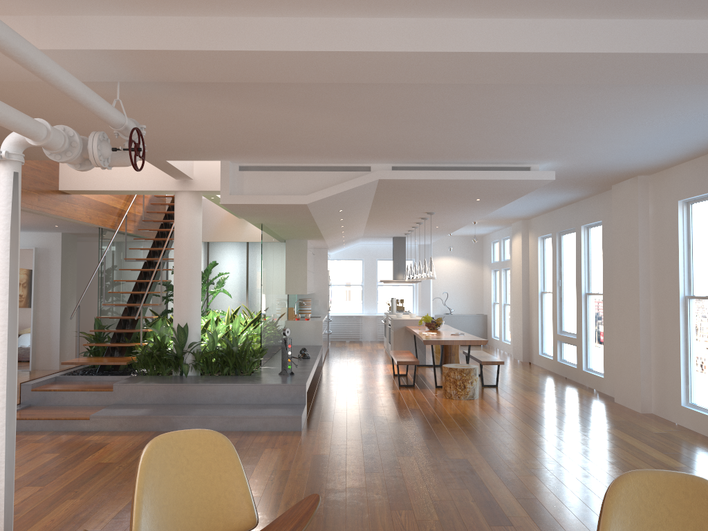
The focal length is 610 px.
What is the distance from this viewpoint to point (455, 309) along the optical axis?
15598mm

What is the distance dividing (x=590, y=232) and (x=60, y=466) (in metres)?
7.43

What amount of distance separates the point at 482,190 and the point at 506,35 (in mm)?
3926

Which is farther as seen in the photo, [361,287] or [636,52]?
[361,287]

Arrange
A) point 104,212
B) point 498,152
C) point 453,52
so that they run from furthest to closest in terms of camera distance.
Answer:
point 104,212 > point 498,152 > point 453,52

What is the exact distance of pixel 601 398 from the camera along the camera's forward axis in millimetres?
7857

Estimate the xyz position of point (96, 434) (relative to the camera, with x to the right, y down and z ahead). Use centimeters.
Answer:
(-248, 163, 591)

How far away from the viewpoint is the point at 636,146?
18.3ft

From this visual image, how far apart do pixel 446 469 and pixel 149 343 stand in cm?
474

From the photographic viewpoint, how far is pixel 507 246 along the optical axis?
13.5 metres

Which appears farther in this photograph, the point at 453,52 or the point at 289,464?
the point at 289,464

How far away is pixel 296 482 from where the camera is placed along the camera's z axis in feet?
14.7

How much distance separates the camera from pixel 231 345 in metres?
7.38

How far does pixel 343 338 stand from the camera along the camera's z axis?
1609 cm

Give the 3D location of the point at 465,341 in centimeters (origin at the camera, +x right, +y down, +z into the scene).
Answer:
(152, 103, 833)

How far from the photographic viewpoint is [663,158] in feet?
20.0

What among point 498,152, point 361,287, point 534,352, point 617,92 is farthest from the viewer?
point 361,287

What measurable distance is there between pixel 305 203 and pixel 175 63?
3007mm

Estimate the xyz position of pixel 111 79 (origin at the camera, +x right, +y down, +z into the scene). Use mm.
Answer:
(-1403, -1075, 3549)

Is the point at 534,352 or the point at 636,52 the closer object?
the point at 636,52

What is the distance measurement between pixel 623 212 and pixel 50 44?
254 inches

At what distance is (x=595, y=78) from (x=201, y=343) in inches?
211

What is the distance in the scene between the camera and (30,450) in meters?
5.34
